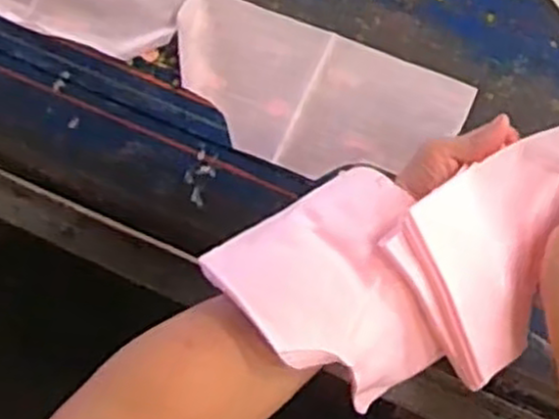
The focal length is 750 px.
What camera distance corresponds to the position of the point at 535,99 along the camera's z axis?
25.19 inches

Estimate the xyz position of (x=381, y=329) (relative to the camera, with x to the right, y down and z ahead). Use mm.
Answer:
(68, 79, 493)

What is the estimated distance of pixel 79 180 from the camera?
2.412 feet

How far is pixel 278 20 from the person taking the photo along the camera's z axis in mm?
712

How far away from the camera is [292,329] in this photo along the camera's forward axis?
0.478 m

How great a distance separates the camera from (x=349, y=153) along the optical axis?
2.193 ft

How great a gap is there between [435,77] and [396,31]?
0.203 feet

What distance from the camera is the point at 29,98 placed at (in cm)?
75.4

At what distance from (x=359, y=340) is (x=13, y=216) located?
1.278 ft

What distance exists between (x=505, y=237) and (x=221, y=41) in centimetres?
34.7

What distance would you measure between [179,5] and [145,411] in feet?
1.366

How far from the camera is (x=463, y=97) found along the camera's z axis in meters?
0.651

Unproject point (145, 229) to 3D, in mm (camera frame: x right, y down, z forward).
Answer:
(-113, 19, 708)

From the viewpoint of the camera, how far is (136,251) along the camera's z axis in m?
0.714

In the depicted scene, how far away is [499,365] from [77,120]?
1.472 ft

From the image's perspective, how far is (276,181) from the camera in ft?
2.237

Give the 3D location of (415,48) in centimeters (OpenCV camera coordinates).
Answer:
(12.6, -14.7, 68.0)

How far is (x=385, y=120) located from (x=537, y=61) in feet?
0.487
